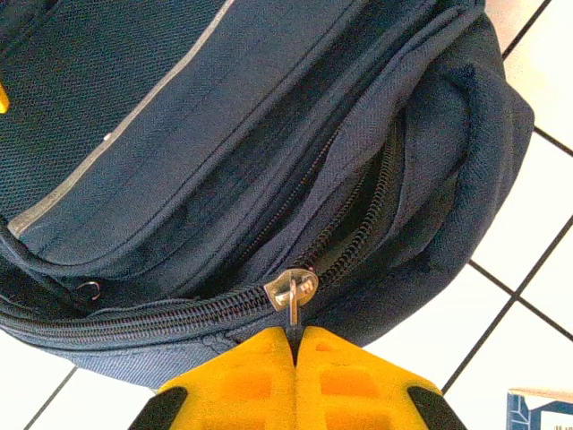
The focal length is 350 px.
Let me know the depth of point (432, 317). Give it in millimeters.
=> 229 mm
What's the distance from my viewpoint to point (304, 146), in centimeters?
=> 14.5 cm
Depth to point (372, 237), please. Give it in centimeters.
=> 13.5 cm
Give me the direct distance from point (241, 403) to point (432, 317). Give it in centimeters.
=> 20.1 cm
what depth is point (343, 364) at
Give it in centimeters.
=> 7.1 cm
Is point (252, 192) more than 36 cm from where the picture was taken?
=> no
